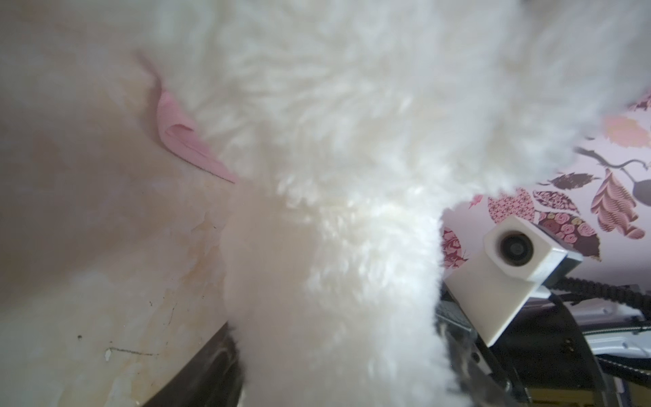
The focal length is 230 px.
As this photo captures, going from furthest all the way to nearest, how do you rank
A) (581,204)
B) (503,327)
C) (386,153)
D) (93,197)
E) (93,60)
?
1. (581,204)
2. (93,60)
3. (93,197)
4. (503,327)
5. (386,153)

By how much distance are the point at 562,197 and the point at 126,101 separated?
2.587 feet

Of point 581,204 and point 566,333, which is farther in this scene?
point 581,204

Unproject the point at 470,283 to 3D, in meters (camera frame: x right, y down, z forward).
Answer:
(0.112, 0.067, 0.181)

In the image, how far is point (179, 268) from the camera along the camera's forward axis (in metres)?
0.213

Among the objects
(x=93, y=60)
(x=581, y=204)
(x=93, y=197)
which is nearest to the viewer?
(x=93, y=197)

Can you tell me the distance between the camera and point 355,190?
50mm

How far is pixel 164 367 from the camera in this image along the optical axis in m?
0.182

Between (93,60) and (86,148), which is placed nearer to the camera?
(86,148)

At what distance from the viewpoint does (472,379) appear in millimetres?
57

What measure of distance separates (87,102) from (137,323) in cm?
17.9

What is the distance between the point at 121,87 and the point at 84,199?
0.371 ft

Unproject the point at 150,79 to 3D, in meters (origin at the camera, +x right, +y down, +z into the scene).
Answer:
(-0.197, -0.117, 0.250)

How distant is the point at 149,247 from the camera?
7.85 inches

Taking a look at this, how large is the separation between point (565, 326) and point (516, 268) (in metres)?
0.089

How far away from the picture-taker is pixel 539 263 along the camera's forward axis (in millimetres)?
139

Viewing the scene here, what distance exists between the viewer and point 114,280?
0.573ft

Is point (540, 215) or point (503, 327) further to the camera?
point (540, 215)

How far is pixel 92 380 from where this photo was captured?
0.496 feet

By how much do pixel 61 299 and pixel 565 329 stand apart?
1.205ft

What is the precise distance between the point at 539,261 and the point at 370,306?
0.488 ft

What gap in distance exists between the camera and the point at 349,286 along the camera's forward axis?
5.1 centimetres

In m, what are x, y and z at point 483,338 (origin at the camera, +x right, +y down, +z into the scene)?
(0.113, 0.099, 0.167)
